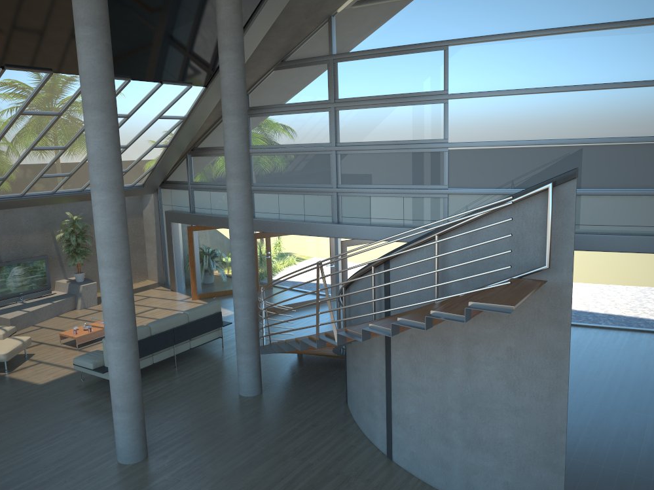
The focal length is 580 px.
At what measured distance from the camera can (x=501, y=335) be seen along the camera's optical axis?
5762 mm

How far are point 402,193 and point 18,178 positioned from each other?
8153mm

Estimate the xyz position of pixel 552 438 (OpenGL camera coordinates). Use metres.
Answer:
(2.18, -1.87, -5.62)

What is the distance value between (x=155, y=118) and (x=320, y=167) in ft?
12.2

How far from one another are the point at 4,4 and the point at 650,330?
493 inches

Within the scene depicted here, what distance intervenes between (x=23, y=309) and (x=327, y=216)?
24.6ft

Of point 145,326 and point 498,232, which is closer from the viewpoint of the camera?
point 498,232

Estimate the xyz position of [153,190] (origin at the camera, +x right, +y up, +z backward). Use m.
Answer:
(-4.97, 1.56, -16.63)

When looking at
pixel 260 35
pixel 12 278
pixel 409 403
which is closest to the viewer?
pixel 409 403

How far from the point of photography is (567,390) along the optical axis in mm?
5465

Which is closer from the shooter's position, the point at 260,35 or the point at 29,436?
the point at 29,436

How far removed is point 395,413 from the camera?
23.2ft

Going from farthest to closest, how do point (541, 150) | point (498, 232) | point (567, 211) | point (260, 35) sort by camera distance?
1. point (260, 35)
2. point (541, 150)
3. point (498, 232)
4. point (567, 211)

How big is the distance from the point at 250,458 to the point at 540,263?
4388 mm

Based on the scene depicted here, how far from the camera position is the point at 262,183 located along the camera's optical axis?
44.9 feet

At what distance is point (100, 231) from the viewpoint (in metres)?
6.88

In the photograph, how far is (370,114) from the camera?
11751 mm

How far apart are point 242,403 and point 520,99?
278 inches

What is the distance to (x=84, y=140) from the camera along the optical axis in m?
12.1

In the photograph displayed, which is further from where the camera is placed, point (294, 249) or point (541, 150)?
point (294, 249)

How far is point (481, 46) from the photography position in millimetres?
10475

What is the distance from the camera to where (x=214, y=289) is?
15602 millimetres

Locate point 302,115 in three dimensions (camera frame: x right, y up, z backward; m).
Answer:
(-0.54, 2.83, -12.68)
